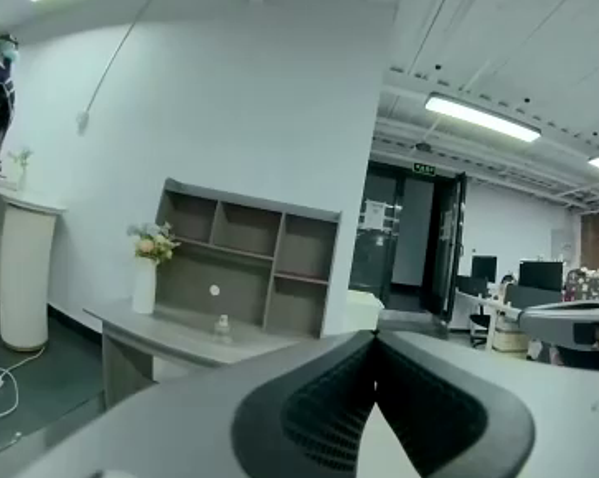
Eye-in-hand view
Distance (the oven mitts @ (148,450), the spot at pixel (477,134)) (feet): no oven mitts in this image
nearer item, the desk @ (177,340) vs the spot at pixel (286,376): spot at pixel (286,376)
